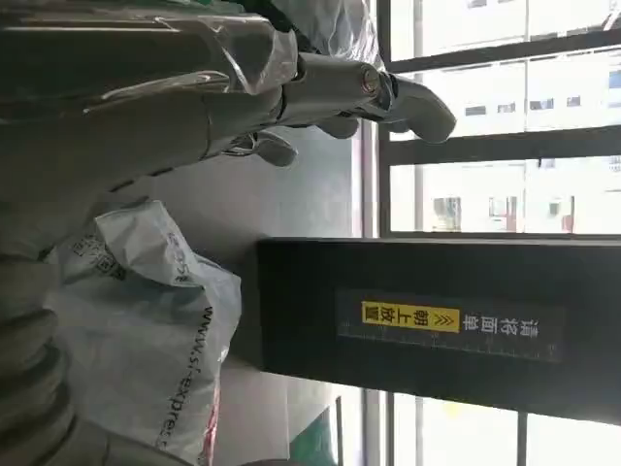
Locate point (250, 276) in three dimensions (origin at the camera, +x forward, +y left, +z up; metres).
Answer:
(0.418, 0.057, -0.043)

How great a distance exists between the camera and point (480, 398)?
0.323m

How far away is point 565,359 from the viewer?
0.955 feet

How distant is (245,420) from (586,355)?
30.8cm

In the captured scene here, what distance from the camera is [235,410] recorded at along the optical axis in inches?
15.60

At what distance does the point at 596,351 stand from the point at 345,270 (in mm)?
208

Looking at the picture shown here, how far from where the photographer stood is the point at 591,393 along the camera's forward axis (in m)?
0.283

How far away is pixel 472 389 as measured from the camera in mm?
327

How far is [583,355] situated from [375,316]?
6.48 inches

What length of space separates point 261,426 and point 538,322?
0.293 metres

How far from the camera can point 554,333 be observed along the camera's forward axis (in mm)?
294

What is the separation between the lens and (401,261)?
353 mm

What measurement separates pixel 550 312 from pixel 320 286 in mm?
197

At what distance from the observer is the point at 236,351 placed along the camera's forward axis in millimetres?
398

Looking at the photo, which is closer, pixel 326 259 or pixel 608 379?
pixel 608 379

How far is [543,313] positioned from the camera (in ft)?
0.974

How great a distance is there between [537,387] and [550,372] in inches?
0.65

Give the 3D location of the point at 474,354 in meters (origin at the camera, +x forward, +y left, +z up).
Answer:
(0.324, -0.134, -0.099)

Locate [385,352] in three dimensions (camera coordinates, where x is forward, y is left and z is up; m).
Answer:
(0.363, -0.067, -0.106)
